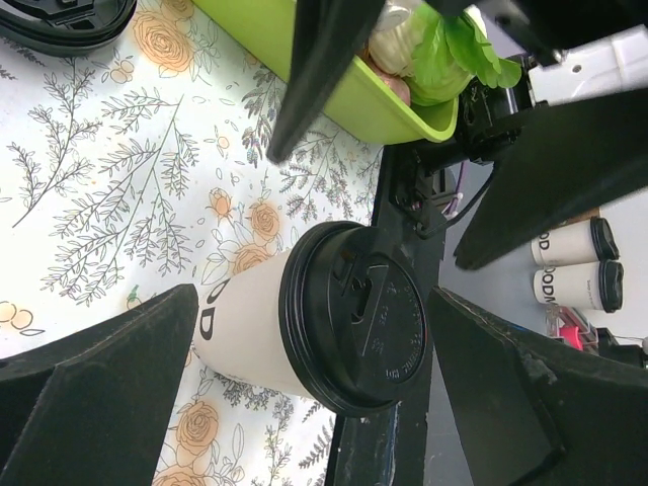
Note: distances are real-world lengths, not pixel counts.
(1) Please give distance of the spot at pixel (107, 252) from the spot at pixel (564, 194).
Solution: Around 21.8 centimeters.
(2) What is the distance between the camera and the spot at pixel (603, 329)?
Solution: Around 89.8 centimeters.
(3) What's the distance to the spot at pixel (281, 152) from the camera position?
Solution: Around 12.4 centimeters.
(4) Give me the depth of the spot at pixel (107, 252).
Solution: Around 21.8 centimeters.
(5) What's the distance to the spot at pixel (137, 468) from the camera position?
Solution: Around 10.2 centimeters.
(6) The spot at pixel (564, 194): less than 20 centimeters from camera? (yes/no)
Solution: Yes.
